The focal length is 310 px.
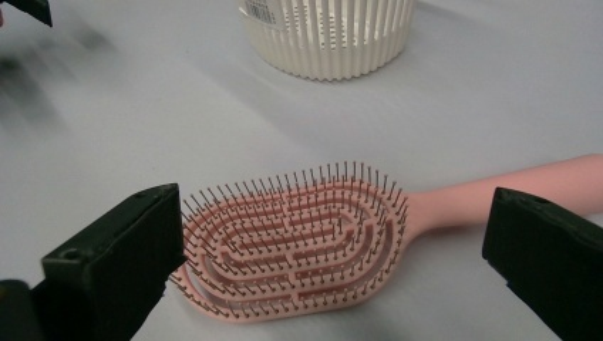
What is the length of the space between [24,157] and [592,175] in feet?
1.222

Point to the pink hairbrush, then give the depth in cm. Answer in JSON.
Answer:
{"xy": [306, 246], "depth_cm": 16.0}

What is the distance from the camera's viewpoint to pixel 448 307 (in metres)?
0.145

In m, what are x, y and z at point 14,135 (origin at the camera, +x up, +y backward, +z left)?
(0.029, -0.260, 0.242)

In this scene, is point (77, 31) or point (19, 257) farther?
point (77, 31)

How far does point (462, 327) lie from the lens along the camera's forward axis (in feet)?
0.457

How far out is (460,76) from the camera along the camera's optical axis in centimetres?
23.0

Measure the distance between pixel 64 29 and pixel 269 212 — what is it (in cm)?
36.7

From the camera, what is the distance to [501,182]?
6.06 inches

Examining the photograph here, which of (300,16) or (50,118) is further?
(50,118)

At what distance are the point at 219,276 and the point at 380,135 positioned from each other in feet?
0.435

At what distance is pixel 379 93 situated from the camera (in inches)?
9.07

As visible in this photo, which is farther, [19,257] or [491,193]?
[19,257]

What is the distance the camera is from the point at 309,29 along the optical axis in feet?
0.678

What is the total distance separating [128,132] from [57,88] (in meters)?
0.117

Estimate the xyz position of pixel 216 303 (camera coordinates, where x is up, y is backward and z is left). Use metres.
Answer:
(-0.068, -0.158, 0.043)

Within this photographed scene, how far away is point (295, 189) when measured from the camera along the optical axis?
7.48 inches

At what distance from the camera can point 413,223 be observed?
0.151 metres
